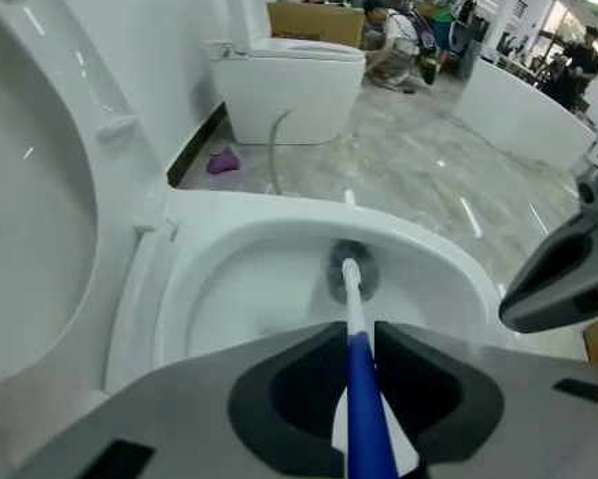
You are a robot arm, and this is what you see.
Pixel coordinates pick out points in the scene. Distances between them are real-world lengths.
<question>how far is it the point at column 280, row 225 to the point at column 306, row 299
Answer in a sentence.</question>
<answer>A straight line from the point at column 280, row 225 to the point at column 306, row 299 would be 173 mm long.</answer>
<question>how far is it the point at column 257, row 231 to the point at column 527, row 164
Answer in a sentence.</question>
<answer>A straight line from the point at column 257, row 231 to the point at column 527, row 164 would be 2171 mm long.</answer>
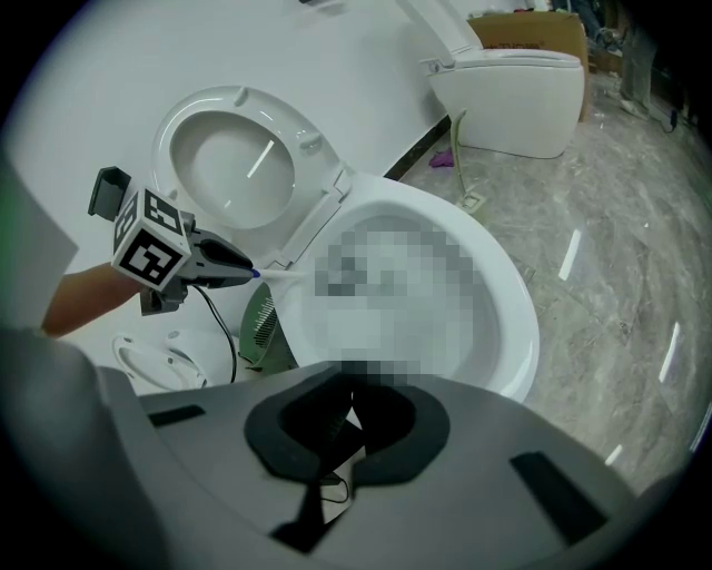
<question>how far is it the point at column 415, row 136 to the point at column 486, row 288
Answer in a sentence.</question>
<answer>A straight line from the point at column 415, row 136 to the point at column 486, row 288 would be 1058 mm long.</answer>
<question>how far is it the point at column 255, row 328 to the point at column 203, row 223
Answer in a sentence.</question>
<answer>A straight line from the point at column 255, row 328 to the point at column 203, row 223 would be 595 mm long.</answer>
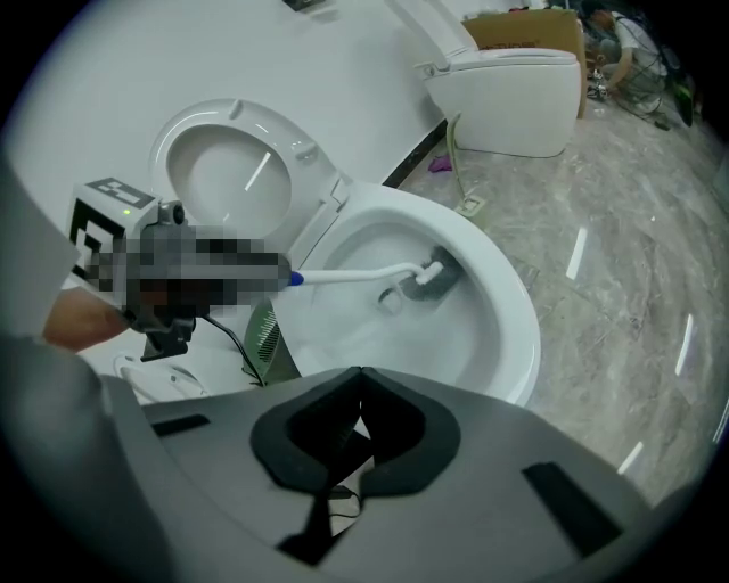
<question>how far is it the point at column 447, row 264 to the point at column 407, row 133
Answer in a sentence.</question>
<answer>A straight line from the point at column 447, row 264 to the point at column 407, row 133 would be 958 mm long.</answer>
<question>how far is it the point at column 267, row 322 to the point at column 509, row 222
Answer in a sentence.</question>
<answer>A straight line from the point at column 267, row 322 to the point at column 509, row 222 would be 1096 mm long.</answer>
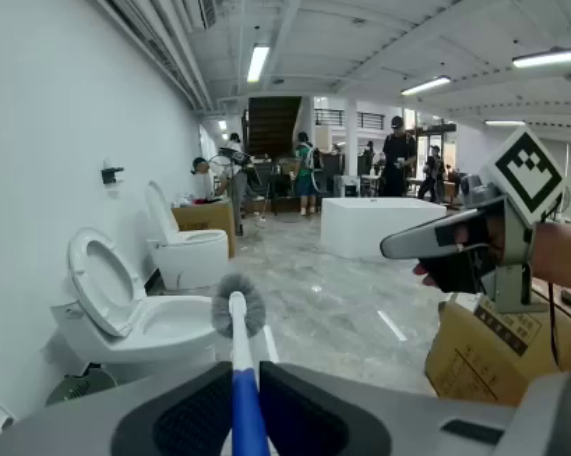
<question>how far is it the point at column 323, row 216 to the point at column 365, row 151
Answer in a sentence.</question>
<answer>A straight line from the point at column 323, row 216 to the point at column 365, row 151 would be 3255 mm long.</answer>
<question>how far is it the point at column 165, row 222 to the point at column 345, row 237
Answer in a sentence.</question>
<answer>A straight line from the point at column 165, row 222 to the point at column 345, row 237 would be 1863 mm long.</answer>
